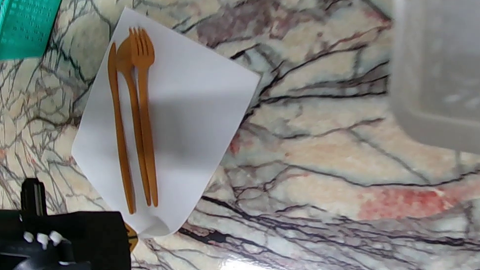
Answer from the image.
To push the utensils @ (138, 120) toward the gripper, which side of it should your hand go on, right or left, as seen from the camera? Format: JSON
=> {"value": "left"}
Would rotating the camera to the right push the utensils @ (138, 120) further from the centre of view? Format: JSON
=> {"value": "yes"}
